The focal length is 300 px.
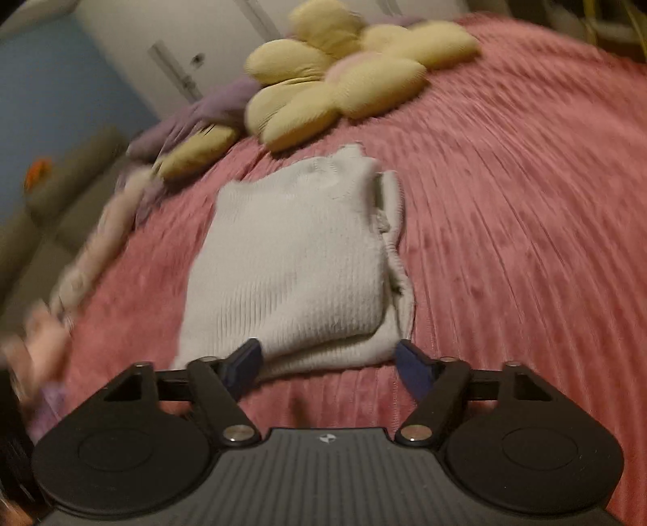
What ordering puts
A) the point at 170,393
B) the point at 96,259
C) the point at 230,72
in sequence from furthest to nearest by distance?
1. the point at 230,72
2. the point at 96,259
3. the point at 170,393

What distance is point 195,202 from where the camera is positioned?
636 mm

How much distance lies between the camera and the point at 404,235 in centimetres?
22.8

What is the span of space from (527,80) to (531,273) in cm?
30.2

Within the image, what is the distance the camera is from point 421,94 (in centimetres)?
37.3

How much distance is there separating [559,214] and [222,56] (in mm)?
2402

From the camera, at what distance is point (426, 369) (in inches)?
3.94

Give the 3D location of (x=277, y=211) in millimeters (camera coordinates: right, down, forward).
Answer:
(-50, -62, 290)

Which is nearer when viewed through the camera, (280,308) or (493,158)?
(280,308)

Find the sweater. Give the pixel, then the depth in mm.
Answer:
(294,259), 212 mm

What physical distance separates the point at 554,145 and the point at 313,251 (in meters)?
0.226

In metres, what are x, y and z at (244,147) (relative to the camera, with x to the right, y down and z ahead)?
(-0.219, -0.329, 0.722)

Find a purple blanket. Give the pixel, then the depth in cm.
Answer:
(201, 113), 79.6 cm

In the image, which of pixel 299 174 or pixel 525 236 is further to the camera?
pixel 299 174

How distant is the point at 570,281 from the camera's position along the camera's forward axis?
0.126 m

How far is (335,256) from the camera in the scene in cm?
19.2

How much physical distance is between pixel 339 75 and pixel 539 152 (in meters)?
0.497

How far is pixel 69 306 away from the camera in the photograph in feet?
2.184

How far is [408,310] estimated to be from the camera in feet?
0.574
